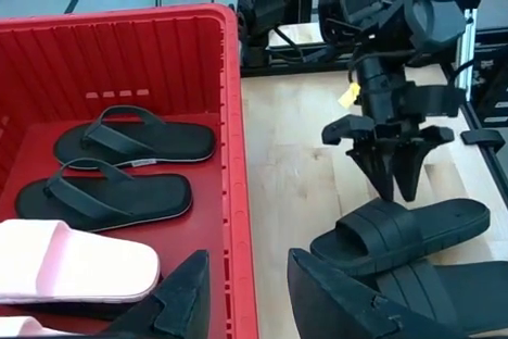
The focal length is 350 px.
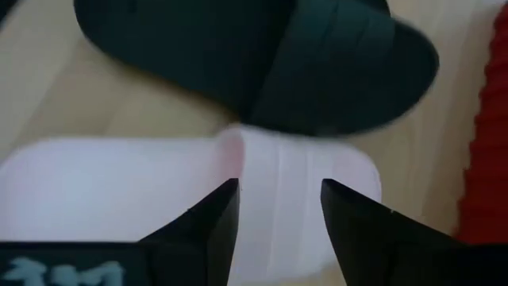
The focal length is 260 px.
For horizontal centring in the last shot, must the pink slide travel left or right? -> right
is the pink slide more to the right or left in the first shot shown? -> left
